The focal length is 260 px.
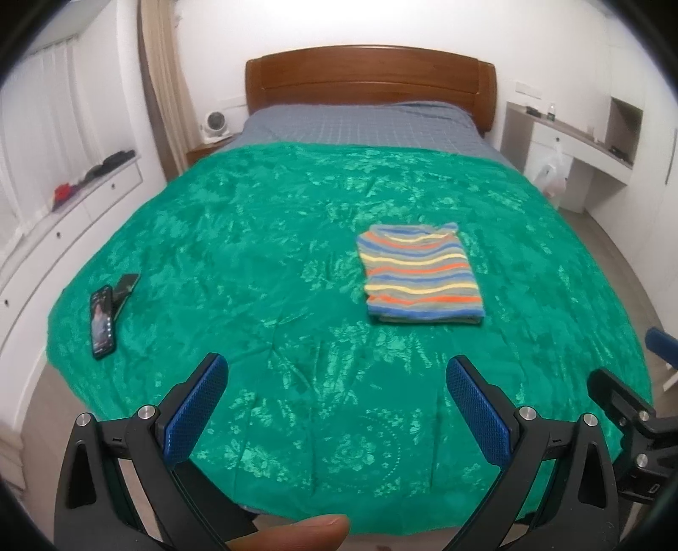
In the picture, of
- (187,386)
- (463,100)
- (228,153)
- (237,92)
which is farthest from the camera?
(237,92)

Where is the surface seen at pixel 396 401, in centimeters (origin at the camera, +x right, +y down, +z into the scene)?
(7.5, 14.9, 29.0)

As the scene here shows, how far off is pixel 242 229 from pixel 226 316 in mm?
253

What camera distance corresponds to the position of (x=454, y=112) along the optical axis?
129.0 cm

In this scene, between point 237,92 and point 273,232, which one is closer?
point 273,232

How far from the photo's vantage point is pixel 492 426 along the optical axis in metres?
0.06

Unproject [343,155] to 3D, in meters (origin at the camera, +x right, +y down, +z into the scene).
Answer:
(0.032, -0.475, 0.925)

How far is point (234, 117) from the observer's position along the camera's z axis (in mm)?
1751

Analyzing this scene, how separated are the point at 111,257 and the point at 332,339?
0.67 metres

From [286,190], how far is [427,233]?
41.8 cm

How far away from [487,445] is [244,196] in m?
0.77

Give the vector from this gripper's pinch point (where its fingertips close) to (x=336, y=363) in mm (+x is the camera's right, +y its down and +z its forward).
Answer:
(2, 77, 203)

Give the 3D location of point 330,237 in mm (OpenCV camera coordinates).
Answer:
(-10, -87, 536)

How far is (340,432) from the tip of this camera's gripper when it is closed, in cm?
19.6

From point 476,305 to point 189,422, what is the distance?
404 mm

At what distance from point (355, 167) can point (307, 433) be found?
79.6 centimetres

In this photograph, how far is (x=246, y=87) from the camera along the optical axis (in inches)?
59.27

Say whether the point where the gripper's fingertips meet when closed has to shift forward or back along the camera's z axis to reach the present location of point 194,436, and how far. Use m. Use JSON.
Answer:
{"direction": "back", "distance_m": 0.060}

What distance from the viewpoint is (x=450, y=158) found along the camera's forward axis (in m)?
0.91

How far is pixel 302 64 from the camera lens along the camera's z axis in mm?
1362

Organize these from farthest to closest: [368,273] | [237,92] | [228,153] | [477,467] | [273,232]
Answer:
[237,92]
[228,153]
[273,232]
[368,273]
[477,467]

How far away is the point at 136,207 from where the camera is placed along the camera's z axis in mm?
1575

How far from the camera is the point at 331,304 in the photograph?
40.7 centimetres

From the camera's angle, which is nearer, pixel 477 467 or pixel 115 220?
pixel 477 467

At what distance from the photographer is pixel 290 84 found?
4.788ft

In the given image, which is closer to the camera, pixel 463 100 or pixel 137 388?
pixel 137 388

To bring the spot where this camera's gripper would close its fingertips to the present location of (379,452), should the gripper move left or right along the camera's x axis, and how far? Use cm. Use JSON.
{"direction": "right", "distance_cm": 4.9}
